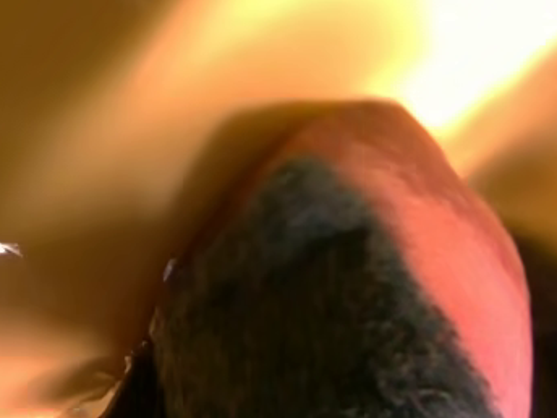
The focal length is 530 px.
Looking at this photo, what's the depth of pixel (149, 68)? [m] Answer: 0.07 metres.
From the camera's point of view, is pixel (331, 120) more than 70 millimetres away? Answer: Yes.
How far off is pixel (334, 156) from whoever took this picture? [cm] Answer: 8 centimetres.
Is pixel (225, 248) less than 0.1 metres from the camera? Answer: Yes.
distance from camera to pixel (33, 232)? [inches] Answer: 3 inches.
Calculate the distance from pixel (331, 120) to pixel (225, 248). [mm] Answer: 28 millimetres.
